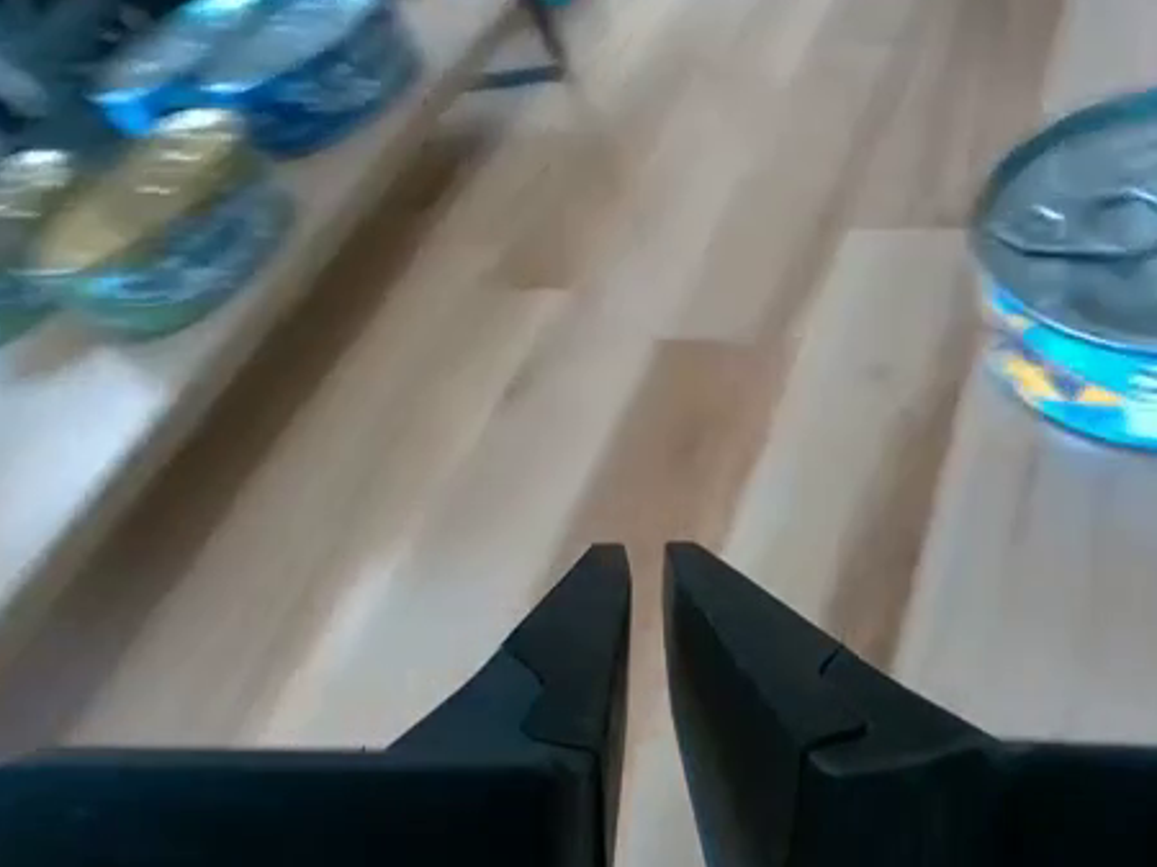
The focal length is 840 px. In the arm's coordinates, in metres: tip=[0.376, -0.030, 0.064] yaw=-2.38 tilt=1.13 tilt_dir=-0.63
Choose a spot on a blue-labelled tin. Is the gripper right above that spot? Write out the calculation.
Blue-labelled tin: at (145, 81)
Going straight down, the gripper lands at: (768, 787)
Error right in the picture: about -0.207 m
Error up in the picture: about 0.296 m
Picture right, in the arm's axes = (cos(yaw), sin(yaw)) = (cos(-2.38), sin(-2.38)) = (-0.724, -0.690)
Picture up, in the arm's axes = (-sin(yaw), cos(yaw)) = (0.690, -0.724)
Move = error right * picture right + error up * picture up = -0.207 * (-0.724, -0.690) + 0.296 * (0.690, -0.724) = (0.354, -0.071) m
Goal = tip + move = (0.376, -0.030) + (0.354, -0.071) = (0.730, -0.101) m
Length of the move = sqrt(0.354^2 + (-0.071)^2) = 0.361 m
Lined up (within 0.02 m)? 0.361 >= 0.02, so no
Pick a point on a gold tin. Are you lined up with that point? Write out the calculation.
Gold tin: at (155, 240)
Going straight down, the gripper lands at: (768, 787)
Error right in the picture: about -0.148 m
Error up in the picture: about 0.155 m
Picture right, in the arm's axes = (cos(yaw), sin(yaw)) = (cos(-2.38), sin(-2.38)) = (-0.724, -0.690)
Picture up, in the arm's axes = (-sin(yaw), cos(yaw)) = (0.690, -0.724)
Move = error right * picture right + error up * picture up = -0.148 * (-0.724, -0.690) + 0.155 * (0.690, -0.724) = (0.214, -0.010) m
Goal = tip + move = (0.376, -0.030) + (0.214, -0.010) = (0.590, -0.040) m
Length of the move = sqrt(0.214^2 + (-0.010)^2) = 0.214 m
Lined up (within 0.02 m)? 0.214 >= 0.02, so no
